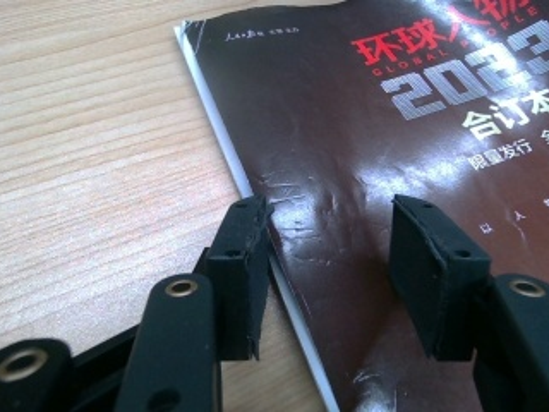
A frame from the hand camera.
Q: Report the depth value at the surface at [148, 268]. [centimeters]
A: Around 11.0 cm
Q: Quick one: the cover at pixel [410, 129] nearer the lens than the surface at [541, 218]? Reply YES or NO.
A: NO
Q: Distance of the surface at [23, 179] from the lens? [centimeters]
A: Around 12.3 cm
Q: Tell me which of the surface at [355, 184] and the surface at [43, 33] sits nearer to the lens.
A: The surface at [355, 184]
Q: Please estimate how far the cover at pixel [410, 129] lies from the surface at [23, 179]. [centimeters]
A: Around 13.2 cm
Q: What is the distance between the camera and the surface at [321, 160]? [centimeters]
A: Around 11.8 cm
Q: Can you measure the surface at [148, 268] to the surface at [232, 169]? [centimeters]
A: Around 4.3 cm
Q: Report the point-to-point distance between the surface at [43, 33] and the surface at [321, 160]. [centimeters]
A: Around 13.3 cm
